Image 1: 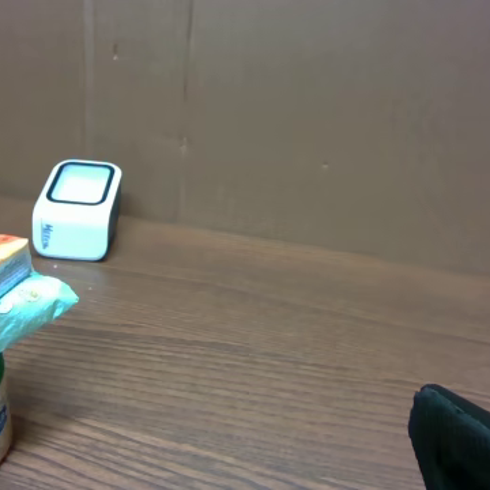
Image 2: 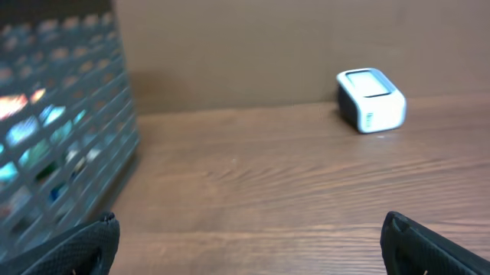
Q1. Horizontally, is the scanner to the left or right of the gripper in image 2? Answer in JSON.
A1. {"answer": "right"}

